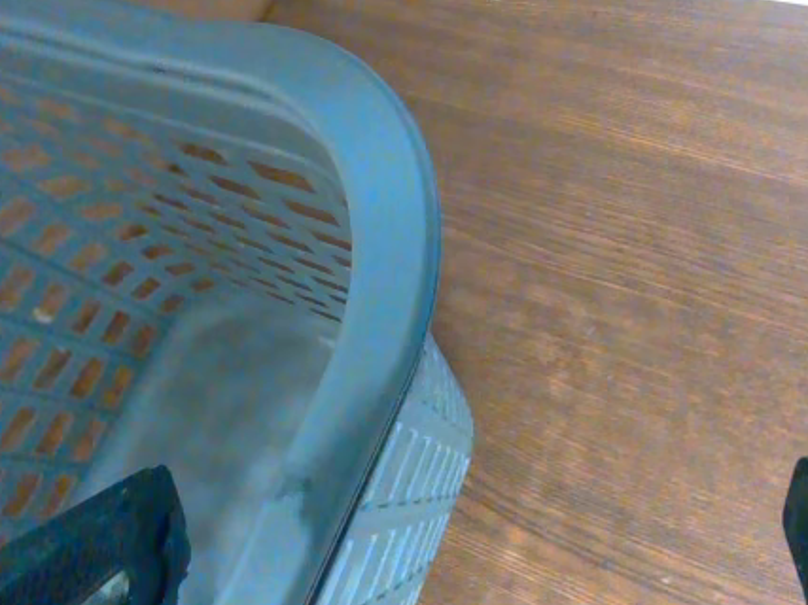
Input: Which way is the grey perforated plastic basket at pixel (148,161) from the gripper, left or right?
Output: To line up with the grey perforated plastic basket at pixel (148,161), the gripper must shift left.
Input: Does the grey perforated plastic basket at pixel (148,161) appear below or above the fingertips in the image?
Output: In the image, the grey perforated plastic basket at pixel (148,161) is above the fingertips.
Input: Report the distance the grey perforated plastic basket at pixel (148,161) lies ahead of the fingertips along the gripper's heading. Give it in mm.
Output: Looking down the gripper's axis, the fingertips are behind the grey perforated plastic basket at pixel (148,161) by 166 mm.
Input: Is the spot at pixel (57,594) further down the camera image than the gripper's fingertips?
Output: Yes.
